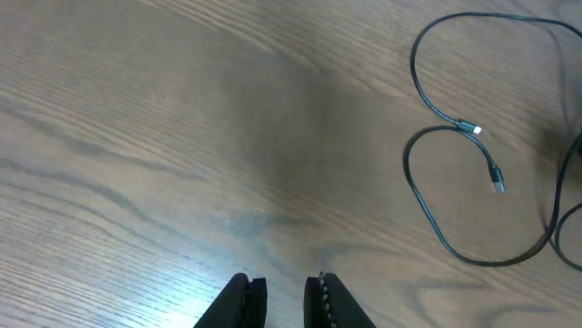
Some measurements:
**Question:** Compute the depth of the spot at (18, 226) in camera coordinates. [centimetres] Digits only.
**Answer:** 36.1

**Question:** How distant is the spot at (114, 231) from the spot at (18, 226)? [centimetres] Digits only.
**Answer:** 9.8

**Question:** What's the camera depth reading for the spot at (114, 231)? [centimetres] Digits only.
**Answer:** 37.2

**Question:** How far off is the spot at (204, 251) from whoever took this picture? [centimetres] Digits only.
**Answer:** 38.0

